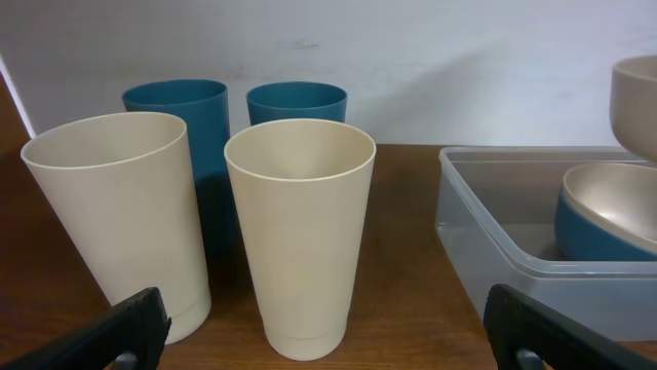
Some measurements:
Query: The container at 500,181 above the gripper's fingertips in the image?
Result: yes
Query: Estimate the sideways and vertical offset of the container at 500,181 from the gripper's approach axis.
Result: right: 19.9 cm and down: 9.3 cm
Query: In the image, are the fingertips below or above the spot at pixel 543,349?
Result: above
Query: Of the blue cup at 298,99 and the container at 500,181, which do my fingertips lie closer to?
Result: blue cup
